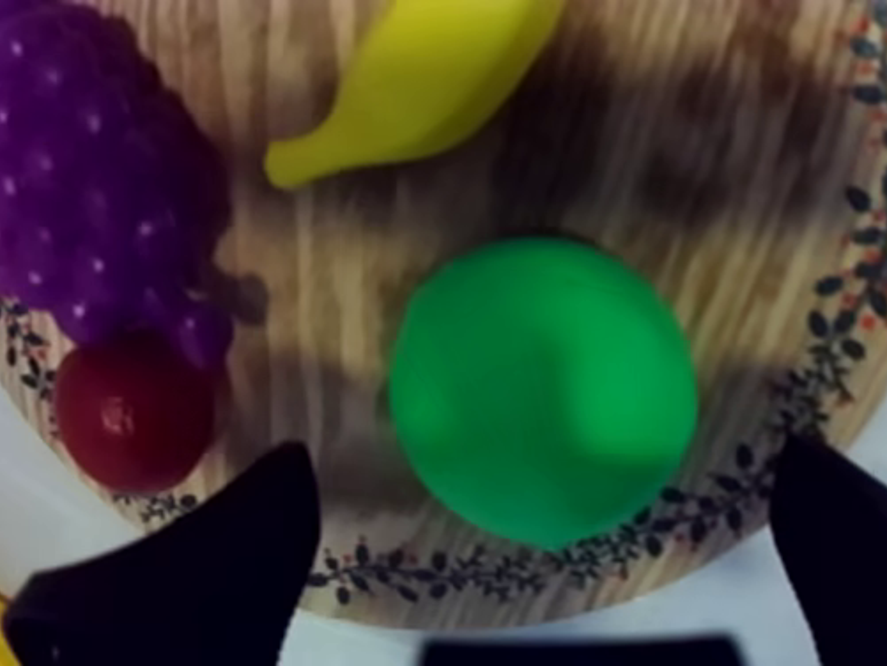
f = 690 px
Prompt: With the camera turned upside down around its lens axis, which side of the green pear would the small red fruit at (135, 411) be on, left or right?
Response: Right

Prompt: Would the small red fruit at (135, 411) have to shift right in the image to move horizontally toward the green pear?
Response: Yes

